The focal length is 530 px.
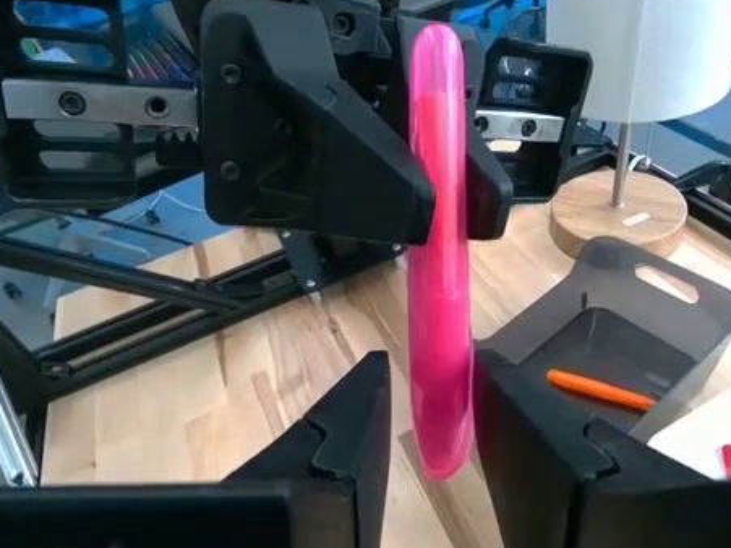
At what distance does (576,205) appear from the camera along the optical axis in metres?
0.580

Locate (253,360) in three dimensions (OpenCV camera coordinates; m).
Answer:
(-0.117, 0.091, 0.556)

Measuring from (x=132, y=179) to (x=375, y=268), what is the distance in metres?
0.473

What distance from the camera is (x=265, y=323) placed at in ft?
1.941

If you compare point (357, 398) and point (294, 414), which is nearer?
point (357, 398)

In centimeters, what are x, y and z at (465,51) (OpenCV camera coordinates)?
(3.2, -7.2, 16.9)

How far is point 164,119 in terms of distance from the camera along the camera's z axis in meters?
0.143

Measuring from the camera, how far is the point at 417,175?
0.094 meters

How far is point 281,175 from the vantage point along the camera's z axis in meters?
0.126

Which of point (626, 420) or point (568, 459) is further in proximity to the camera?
point (626, 420)

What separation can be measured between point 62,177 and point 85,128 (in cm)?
1.6

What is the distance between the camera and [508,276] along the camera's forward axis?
567 millimetres

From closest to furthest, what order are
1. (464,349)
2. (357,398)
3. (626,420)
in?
(357,398) → (464,349) → (626,420)

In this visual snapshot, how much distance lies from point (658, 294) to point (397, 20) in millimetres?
403

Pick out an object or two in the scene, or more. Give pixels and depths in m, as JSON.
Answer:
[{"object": "orange marker", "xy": [602, 388], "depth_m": 0.431}]

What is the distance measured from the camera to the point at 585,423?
0.234ft

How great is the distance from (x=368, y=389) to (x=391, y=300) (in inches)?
19.43

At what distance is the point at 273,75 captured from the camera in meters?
0.119
